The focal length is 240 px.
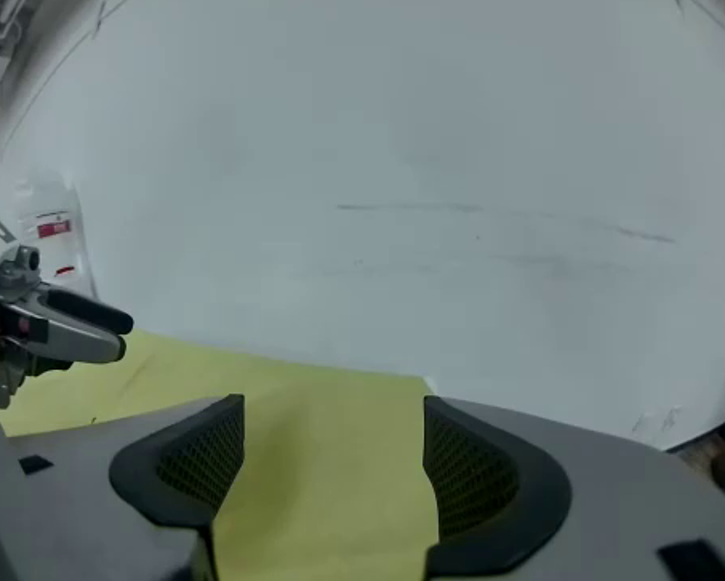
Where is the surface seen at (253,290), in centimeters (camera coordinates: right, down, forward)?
(-29.7, 0.2, 62.1)

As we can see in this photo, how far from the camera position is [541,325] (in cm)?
55.1

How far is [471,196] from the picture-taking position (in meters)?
0.487

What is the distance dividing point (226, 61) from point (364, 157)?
1.600 ft

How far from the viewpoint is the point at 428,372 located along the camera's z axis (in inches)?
24.59

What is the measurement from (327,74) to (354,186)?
0.281 metres

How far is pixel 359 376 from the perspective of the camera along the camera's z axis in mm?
438

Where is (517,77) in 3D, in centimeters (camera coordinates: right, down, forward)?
(36.5, -46.9, 38.5)

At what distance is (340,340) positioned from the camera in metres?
0.629

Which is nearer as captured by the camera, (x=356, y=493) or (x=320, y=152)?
(x=356, y=493)

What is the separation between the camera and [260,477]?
0.237 m

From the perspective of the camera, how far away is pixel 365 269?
56.6 cm

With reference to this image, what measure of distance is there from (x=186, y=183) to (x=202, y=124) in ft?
0.574

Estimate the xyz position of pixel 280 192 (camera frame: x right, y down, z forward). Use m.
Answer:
(-0.195, -0.235, 0.532)

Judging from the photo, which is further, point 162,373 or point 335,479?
point 162,373

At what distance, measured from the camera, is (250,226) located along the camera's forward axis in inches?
22.29

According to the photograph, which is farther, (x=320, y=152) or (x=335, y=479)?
(x=320, y=152)

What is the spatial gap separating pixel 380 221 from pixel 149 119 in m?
0.810

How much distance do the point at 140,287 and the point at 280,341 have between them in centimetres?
61.0

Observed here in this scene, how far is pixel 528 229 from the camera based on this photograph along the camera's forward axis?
19.28 inches

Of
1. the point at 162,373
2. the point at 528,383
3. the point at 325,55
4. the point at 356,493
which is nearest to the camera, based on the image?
the point at 356,493

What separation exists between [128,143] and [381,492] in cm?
113.3

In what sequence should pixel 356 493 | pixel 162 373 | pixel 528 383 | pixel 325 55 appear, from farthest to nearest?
pixel 528 383, pixel 325 55, pixel 162 373, pixel 356 493
